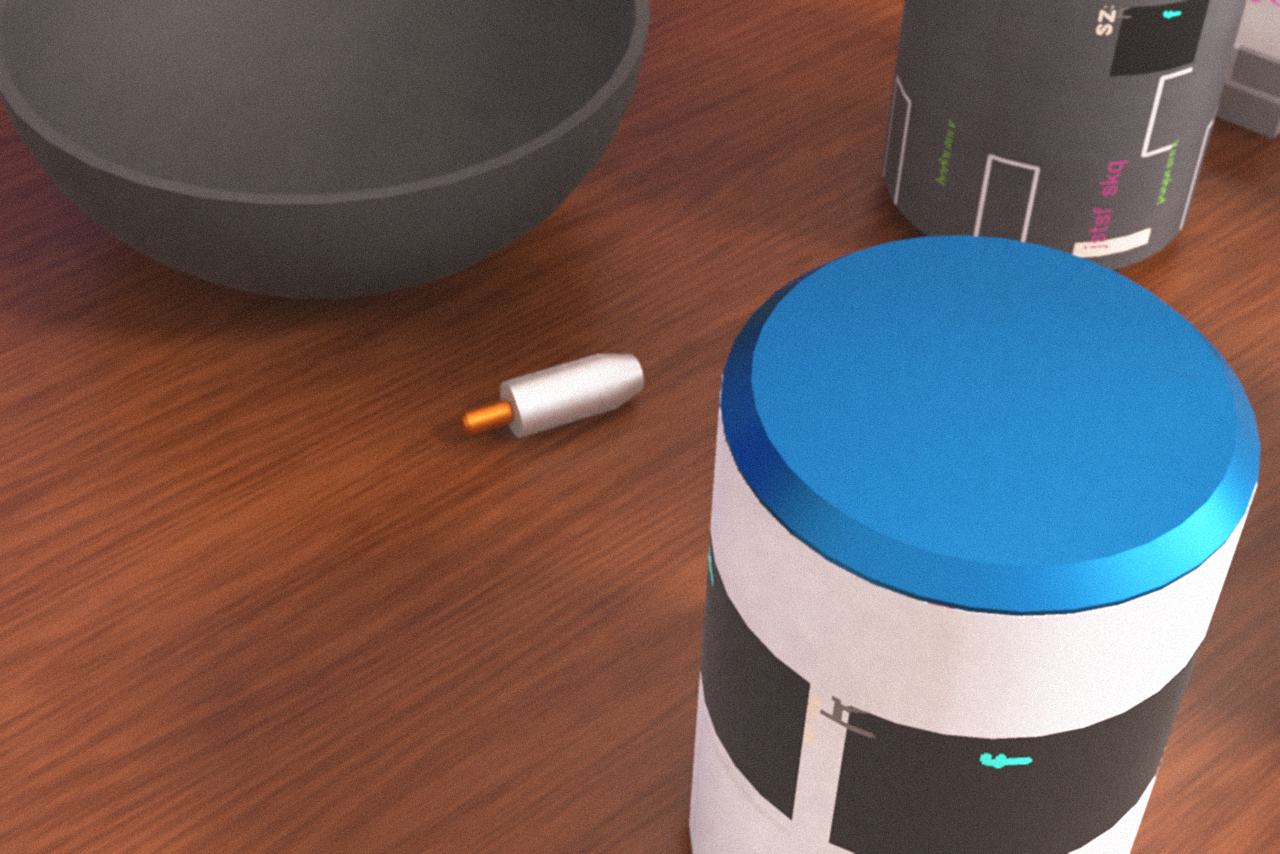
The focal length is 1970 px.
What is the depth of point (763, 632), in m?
0.273
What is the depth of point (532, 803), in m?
0.350
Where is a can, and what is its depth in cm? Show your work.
Position in the image: (959, 554)
Edge pixels: (710, 535), (1225, 572)
Size in the image = √((1225 − 710)² + (572 − 535)²) = 516 px
Real size ≈ 7.1 cm
Distance = focal length × real size ÷ size in the image = 1970 × 7.1 ÷ 516 = 27.1 cm
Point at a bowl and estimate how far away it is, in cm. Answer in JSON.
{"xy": [319, 127], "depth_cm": 48.8}
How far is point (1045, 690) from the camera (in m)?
0.257
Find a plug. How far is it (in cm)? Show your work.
Position in the image: (558, 395)
Edge pixels: (461, 424), (641, 370)
Size in the image = √((641 − 461)² + (424 − 370)²) = 188 px
Real size ≈ 4.0 cm
Distance = focal length × real size ÷ size in the image = 1970 × 4.0 ÷ 188 = 41.9 cm
